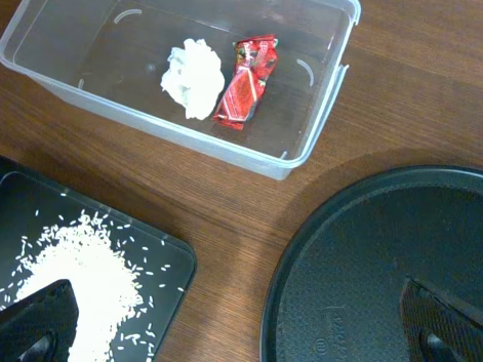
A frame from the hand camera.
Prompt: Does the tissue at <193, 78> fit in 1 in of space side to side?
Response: no

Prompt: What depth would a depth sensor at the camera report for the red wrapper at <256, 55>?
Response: 15.1 in

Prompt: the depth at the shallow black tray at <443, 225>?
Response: 13.8 in

